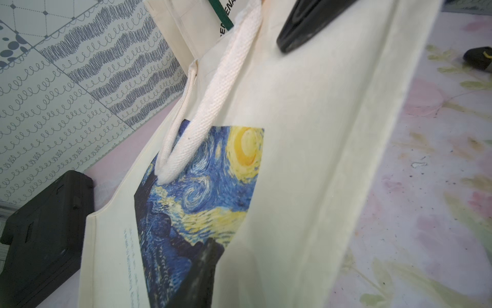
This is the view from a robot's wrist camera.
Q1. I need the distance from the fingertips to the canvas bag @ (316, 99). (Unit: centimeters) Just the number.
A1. 8.2

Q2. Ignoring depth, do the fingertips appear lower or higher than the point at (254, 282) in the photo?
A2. higher

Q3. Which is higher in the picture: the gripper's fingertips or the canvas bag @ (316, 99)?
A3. the canvas bag @ (316, 99)

